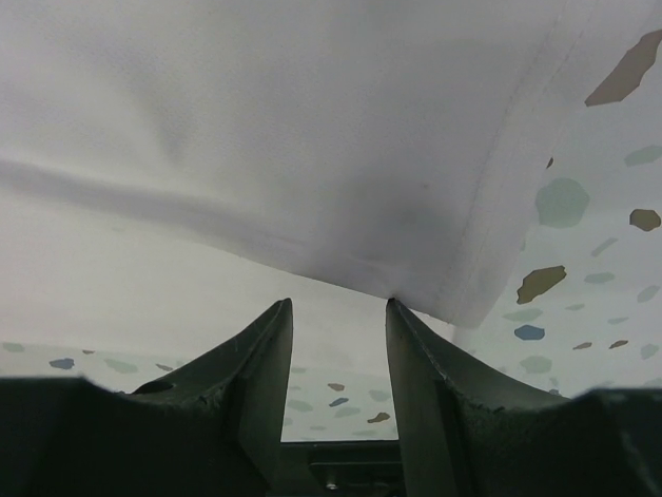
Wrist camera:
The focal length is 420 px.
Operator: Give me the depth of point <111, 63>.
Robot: 0.121m
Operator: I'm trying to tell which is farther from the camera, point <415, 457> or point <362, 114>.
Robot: Point <362, 114>
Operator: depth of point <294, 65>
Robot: 0.120m
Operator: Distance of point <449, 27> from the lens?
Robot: 0.111m
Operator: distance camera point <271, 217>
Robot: 0.158m
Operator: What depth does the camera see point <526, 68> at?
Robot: 0.116m
